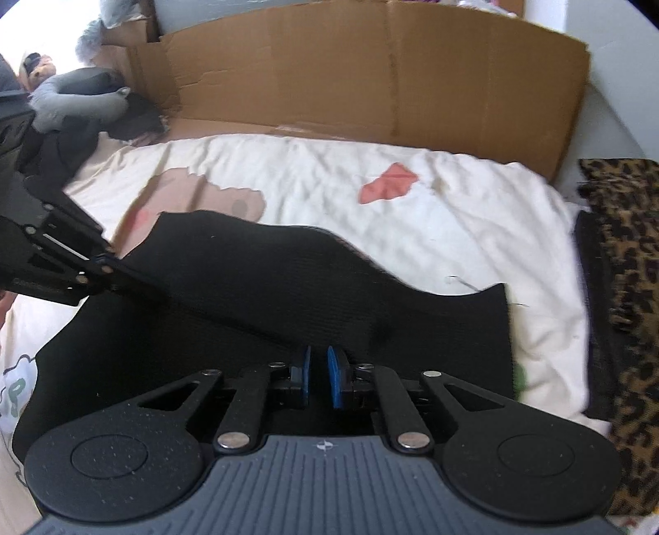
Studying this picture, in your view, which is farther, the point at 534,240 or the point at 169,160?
the point at 169,160

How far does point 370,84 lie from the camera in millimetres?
347

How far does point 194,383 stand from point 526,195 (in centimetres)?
34.5

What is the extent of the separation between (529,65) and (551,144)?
10.3 centimetres

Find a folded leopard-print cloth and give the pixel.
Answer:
(630, 254)

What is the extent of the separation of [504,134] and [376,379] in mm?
362

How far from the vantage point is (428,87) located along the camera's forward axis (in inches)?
12.17

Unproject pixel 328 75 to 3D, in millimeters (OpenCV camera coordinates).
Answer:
(1, -292, 366)

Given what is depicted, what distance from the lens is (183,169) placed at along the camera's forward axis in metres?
0.38

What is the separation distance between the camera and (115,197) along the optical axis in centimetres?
35.7

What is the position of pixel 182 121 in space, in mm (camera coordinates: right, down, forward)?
(-333, -364, 576)

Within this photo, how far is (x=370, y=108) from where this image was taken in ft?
1.24

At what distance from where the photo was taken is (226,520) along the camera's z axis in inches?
1.39

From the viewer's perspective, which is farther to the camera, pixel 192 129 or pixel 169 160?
pixel 192 129

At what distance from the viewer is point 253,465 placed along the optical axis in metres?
0.05

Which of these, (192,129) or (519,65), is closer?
(519,65)

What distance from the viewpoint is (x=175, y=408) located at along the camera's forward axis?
0.228ft

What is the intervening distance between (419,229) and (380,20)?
26.6 centimetres
